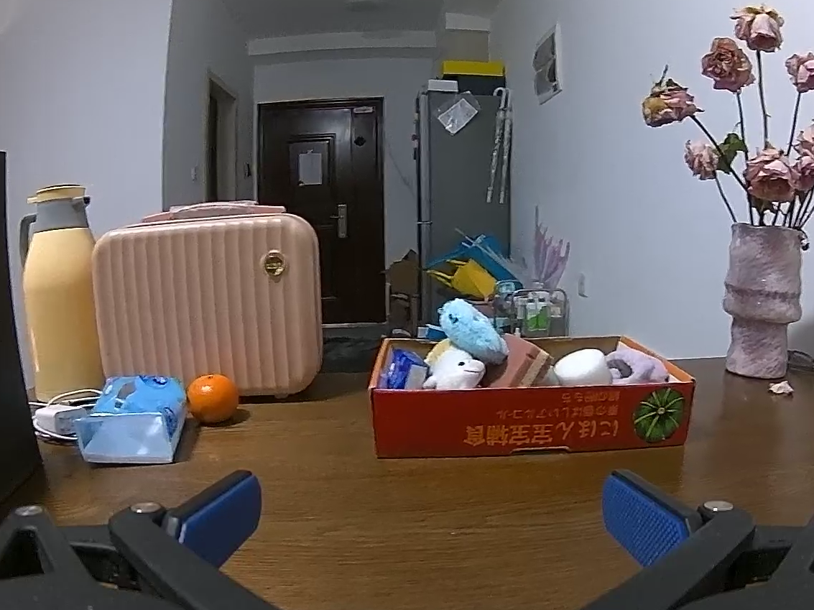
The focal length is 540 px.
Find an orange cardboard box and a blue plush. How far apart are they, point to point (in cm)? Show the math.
Orange cardboard box: pixel (478, 422), depth ≈ 50.5 cm
Blue plush: pixel (470, 332), depth ≈ 56.9 cm
Difference across the image ≈ 8.7 cm
Depth difference = 56.9 - 50.5 = 6.4 cm
Distance = sqrt(difference across the image^2 + depth difference^2) = sqrt(8.7^2 + 6.4^2) = 10.8 cm
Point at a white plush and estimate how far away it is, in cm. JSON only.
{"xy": [454, 371], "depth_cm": 54.8}
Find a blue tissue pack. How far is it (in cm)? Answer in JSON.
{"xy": [134, 422], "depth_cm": 46.7}
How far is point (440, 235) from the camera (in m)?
3.227
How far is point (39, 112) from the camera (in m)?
2.300
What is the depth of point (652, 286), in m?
1.540
